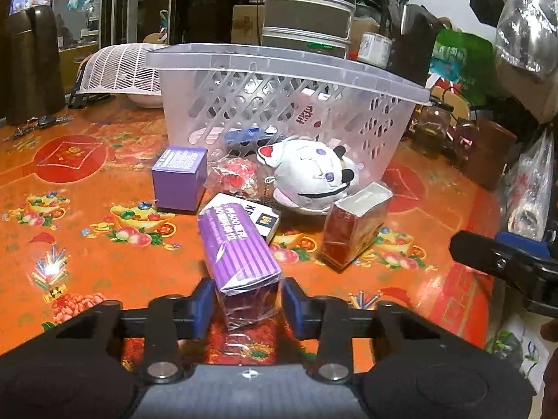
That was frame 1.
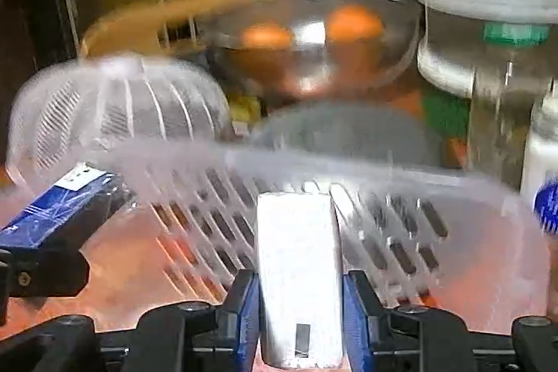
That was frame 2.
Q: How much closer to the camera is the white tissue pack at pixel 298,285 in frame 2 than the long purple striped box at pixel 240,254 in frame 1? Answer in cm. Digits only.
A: 3.0
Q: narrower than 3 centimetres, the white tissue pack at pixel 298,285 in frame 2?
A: Yes
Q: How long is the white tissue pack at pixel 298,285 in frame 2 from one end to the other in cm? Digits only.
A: 4.1
